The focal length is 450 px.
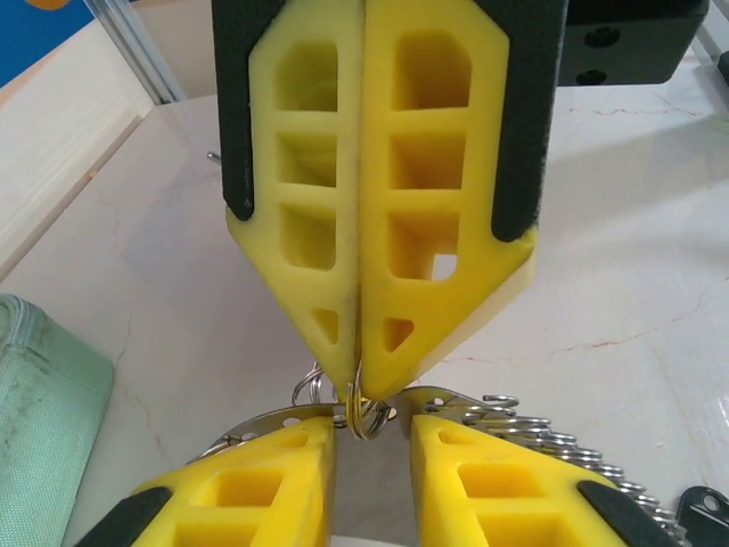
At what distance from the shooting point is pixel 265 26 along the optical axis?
6.6cm

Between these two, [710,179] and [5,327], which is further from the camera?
[710,179]

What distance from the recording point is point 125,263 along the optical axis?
0.444m

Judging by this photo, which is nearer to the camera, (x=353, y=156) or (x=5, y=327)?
(x=353, y=156)

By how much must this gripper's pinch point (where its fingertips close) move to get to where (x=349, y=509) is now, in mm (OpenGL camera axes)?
(-10, -91, -143)

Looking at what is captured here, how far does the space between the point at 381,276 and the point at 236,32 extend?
43mm

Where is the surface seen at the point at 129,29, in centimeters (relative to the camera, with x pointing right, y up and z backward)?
(-36.2, 37.4, -68.0)

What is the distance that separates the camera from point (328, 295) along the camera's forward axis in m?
0.072

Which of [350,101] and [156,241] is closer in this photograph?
[350,101]

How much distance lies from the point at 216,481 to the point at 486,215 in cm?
5.8

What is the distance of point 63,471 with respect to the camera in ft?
0.904

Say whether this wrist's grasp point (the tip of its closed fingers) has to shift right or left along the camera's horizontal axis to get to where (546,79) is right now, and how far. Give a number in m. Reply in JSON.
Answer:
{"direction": "right", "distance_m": 0.021}

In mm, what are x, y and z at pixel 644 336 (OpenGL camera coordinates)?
(159, -36, -253)

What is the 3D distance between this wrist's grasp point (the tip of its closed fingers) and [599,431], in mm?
185

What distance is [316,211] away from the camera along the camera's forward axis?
0.071m

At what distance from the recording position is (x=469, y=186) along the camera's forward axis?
0.060m

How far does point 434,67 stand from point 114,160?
2.213ft

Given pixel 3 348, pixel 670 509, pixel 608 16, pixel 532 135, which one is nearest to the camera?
pixel 532 135

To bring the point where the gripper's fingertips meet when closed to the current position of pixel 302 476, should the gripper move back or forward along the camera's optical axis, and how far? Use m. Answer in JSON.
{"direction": "back", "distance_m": 0.025}

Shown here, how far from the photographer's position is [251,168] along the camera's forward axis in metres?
0.072

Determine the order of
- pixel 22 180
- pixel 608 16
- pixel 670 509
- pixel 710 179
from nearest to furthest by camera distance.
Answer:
pixel 608 16
pixel 670 509
pixel 710 179
pixel 22 180

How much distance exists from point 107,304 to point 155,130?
341mm

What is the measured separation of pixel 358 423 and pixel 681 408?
0.218m

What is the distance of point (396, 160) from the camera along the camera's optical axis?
0.216ft

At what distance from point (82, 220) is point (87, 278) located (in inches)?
4.82

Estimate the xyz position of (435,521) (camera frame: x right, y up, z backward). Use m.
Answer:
(0.011, -0.037, -0.067)

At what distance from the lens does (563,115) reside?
405 millimetres
